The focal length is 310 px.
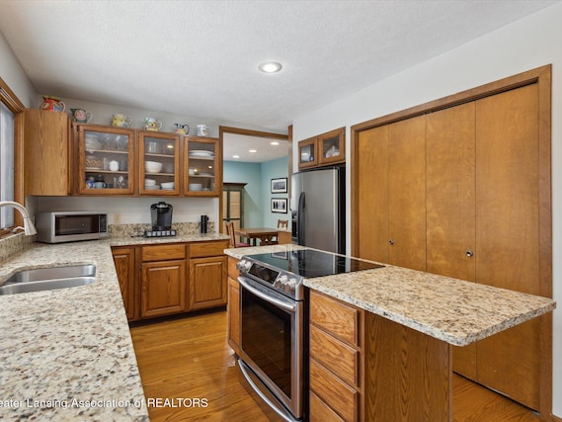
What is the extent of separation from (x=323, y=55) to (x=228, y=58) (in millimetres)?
726

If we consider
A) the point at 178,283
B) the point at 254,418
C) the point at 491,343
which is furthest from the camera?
the point at 178,283

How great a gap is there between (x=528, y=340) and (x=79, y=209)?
4037 millimetres

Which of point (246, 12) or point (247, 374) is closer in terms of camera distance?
point (246, 12)

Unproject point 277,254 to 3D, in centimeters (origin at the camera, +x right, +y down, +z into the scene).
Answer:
(-3, 32, 226)

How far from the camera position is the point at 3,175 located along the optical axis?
2369mm

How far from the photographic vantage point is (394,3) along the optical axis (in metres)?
1.79

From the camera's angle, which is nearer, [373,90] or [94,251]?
[94,251]

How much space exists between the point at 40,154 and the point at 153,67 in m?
1.32

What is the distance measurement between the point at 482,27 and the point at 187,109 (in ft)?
9.37

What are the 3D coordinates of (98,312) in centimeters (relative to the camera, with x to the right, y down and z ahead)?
(-63, 35, 105)

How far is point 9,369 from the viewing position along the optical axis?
0.68 m

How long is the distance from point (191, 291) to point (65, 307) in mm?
2325

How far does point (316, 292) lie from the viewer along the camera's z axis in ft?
5.13

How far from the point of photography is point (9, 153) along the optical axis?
8.23ft

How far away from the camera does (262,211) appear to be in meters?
8.66

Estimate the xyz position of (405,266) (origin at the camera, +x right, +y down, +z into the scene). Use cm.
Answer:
(106, 48, 272)

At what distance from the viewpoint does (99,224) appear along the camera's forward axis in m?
3.17

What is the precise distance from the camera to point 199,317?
11.2 feet

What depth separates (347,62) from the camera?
2510 millimetres

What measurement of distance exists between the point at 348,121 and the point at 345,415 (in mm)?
2668

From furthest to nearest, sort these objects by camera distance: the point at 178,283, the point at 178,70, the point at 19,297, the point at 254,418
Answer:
1. the point at 178,283
2. the point at 178,70
3. the point at 254,418
4. the point at 19,297

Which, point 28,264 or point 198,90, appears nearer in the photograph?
point 28,264
